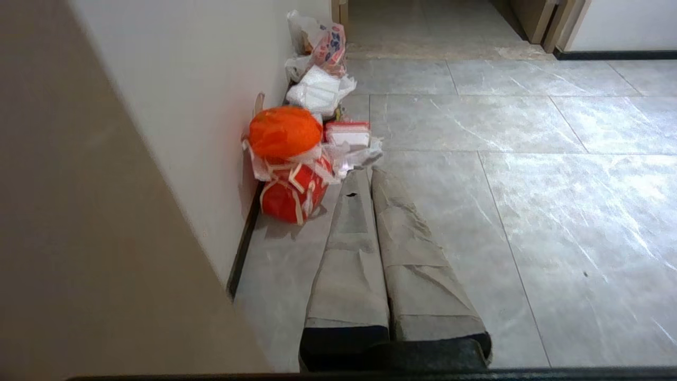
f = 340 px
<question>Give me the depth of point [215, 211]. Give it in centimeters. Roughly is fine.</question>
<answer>82</answer>
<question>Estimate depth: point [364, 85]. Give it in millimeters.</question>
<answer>1670</answer>
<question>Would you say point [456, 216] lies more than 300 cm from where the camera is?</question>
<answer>no</answer>
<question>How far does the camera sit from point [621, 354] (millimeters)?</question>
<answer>779</answer>
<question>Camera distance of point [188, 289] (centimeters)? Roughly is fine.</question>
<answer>35</answer>
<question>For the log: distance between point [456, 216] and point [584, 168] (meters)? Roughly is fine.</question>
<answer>0.55</answer>
